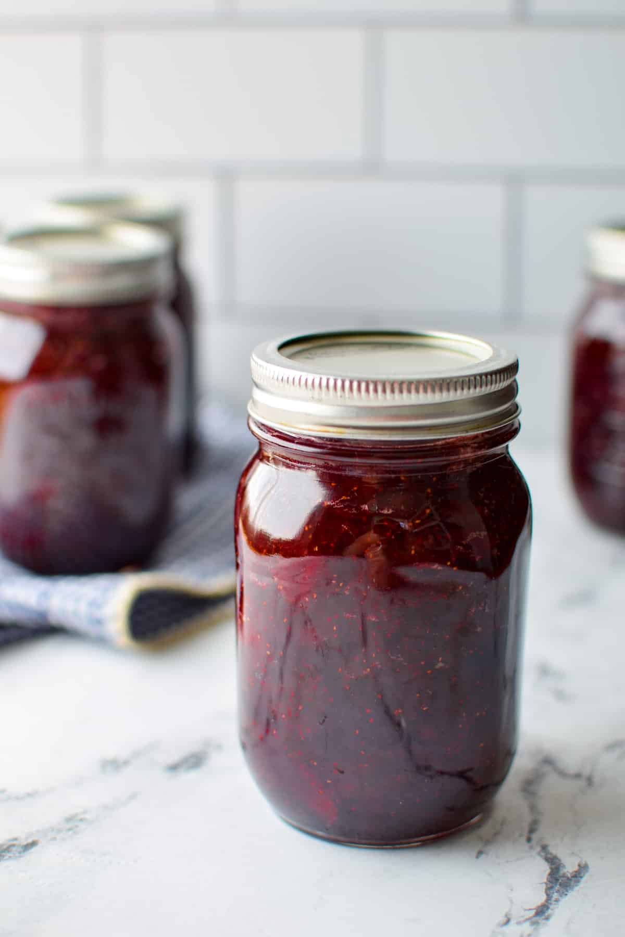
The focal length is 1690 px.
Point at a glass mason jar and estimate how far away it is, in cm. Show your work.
Location: (382, 583)
Edges: (377, 845), (385, 336)
Apparent size = sqrt((385 - 377)^2 + (845 - 336)^2) = 509 px
Physical size: about 13.6 cm
Depth = focal length * physical size / apparent size = 1690 * 13.6 / 509 = 45.2 cm
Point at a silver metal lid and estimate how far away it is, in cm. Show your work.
Location: (383, 385)
Edges: (254, 383), (516, 387)
Apparent size = sqrt((516 - 254)^2 + (387 - 383)^2) = 262 px
Physical size: about 6.8 cm
Depth = focal length * physical size / apparent size = 1690 * 6.8 / 262 = 43.9 cm
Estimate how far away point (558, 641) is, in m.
0.605
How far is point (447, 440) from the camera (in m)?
0.436
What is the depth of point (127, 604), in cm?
58.1
